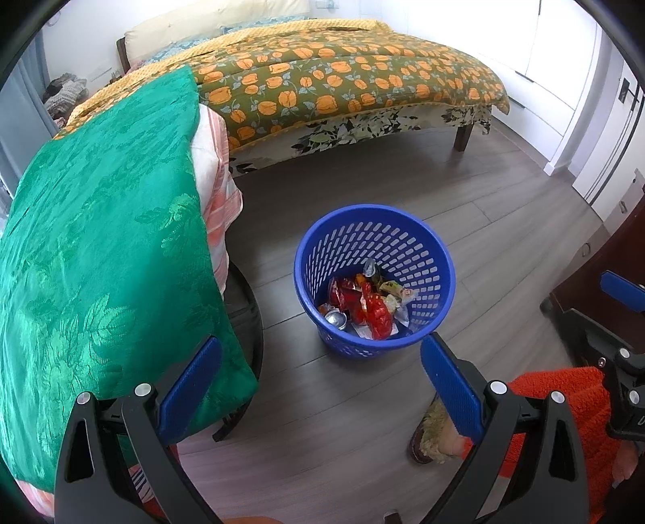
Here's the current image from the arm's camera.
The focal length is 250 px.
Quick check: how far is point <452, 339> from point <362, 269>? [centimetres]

30.0

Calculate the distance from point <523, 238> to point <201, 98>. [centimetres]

110.5

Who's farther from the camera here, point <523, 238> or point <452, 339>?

point <523, 238>

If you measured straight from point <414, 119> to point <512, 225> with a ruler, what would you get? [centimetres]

54.5

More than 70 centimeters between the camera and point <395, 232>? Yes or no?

No

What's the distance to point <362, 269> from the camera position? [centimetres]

56.3

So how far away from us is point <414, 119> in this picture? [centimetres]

69.5

